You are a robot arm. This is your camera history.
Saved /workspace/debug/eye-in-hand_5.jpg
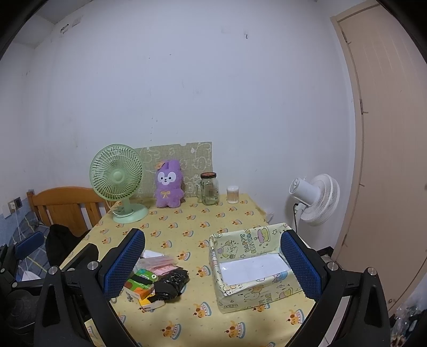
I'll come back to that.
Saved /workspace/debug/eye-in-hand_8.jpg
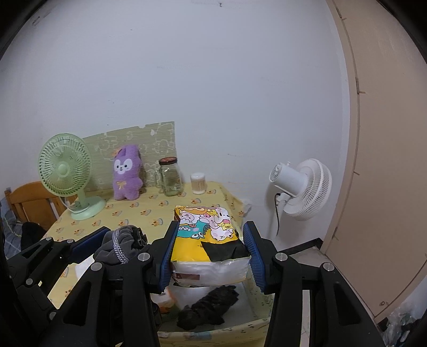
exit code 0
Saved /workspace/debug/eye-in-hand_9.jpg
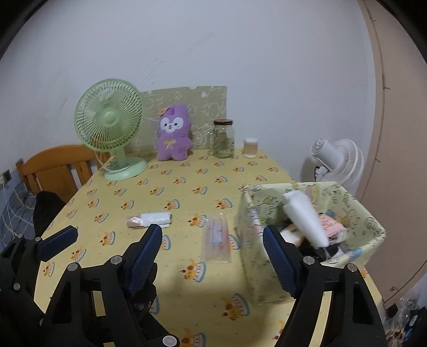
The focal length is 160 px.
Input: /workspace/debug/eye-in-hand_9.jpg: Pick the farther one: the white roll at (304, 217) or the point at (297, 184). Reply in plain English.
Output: The point at (297, 184) is the farther one.
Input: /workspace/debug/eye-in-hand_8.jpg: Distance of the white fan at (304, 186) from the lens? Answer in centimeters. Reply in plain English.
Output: 62.1 cm or so.
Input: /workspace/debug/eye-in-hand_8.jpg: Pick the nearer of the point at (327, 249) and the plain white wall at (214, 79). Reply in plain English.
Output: The plain white wall at (214, 79), it seems.
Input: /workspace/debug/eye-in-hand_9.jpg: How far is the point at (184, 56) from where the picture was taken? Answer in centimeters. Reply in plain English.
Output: Roughly 51.6 cm from the viewpoint.
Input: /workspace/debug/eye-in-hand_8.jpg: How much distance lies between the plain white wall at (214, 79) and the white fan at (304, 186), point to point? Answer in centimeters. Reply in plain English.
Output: roughly 59.4 cm
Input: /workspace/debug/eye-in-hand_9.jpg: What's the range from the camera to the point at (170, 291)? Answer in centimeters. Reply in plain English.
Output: It's about 19.0 cm away.
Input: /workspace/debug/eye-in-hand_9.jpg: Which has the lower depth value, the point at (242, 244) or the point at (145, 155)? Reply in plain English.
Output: The point at (242, 244).
